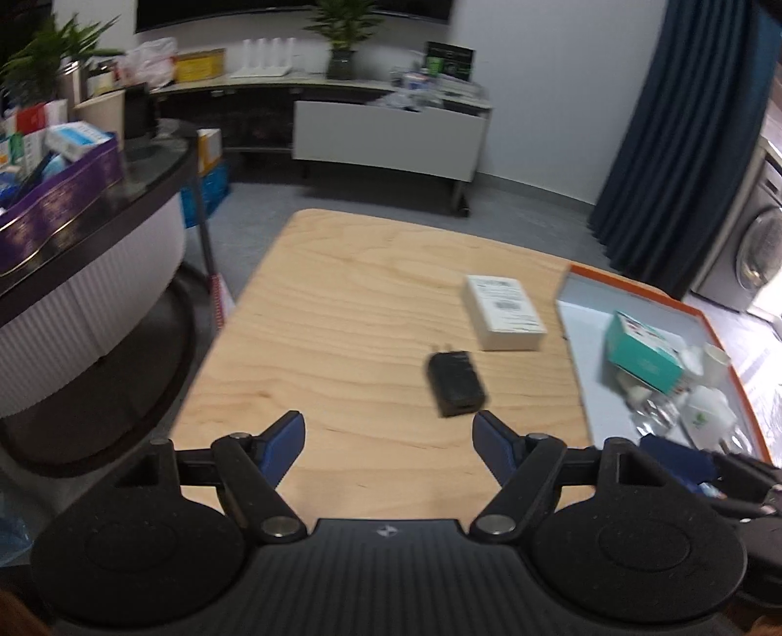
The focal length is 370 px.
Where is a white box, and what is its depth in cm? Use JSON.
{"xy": [506, 313], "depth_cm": 31.4}
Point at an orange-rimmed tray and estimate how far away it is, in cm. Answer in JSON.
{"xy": [636, 289], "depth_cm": 35.7}
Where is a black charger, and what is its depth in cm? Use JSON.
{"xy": [457, 387], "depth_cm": 25.5}
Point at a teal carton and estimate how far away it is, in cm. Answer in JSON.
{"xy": [645, 355], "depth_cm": 25.8}
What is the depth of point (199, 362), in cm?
70.5
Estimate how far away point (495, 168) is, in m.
1.567
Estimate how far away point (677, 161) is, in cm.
90.9
